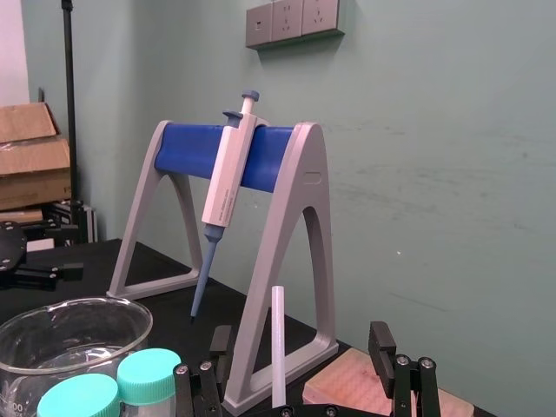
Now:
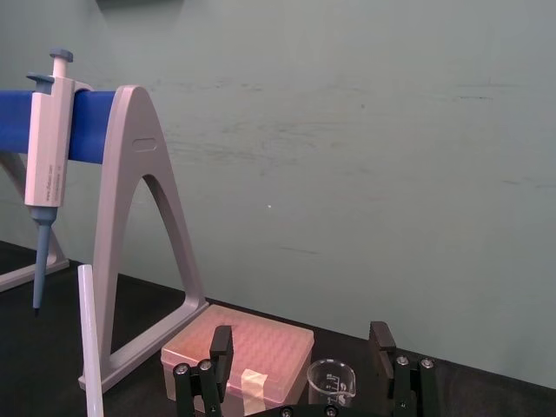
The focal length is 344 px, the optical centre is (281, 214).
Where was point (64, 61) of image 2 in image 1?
[252, 100]
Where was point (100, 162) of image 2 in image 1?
[270, 191]
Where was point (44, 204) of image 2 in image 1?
[217, 223]
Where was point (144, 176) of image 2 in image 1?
[306, 208]
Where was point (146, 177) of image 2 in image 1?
[306, 209]
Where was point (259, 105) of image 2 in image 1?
[400, 149]
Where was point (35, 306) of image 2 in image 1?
[192, 314]
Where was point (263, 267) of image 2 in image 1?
[383, 316]
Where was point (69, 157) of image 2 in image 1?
[241, 184]
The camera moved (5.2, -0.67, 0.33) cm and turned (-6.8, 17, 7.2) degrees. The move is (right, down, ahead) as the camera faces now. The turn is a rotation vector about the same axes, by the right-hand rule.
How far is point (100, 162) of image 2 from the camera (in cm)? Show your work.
Same point in image 1: (270, 191)
Lens distortion: small
With the camera's turn undone = (270, 191) rotated by (6.8, -17, -7.2) degrees = (157, 155)
Disparity in x = 157 - 100 = 57 px
Pixels from centre = 157 - 281 = -124 px
Depth = (focal length * move right - pixels from centre * move ahead) / disparity = (344 * 5.2 - (-124) * 0.33) / 57 = (1788.8 - (-40.92)) / 57 = 1829.72 / 57 = 32.1 cm
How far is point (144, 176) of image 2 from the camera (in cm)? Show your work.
Same point in image 1: (306, 208)
Lens distortion: small
With the camera's turn undone = (306, 208) rotated by (6.8, -17, -7.2) degrees = (199, 169)
Disparity in x = 199 - 144 = 55 px
Pixels from centre = 199 - 281 = -82 px
Depth = (focal length * move right - pixels from centre * move ahead) / disparity = (344 * 5.2 - (-82) * 0.33) / 55 = (1788.8 - (-27.06)) / 55 = 1815.86 / 55 = 33.0 cm
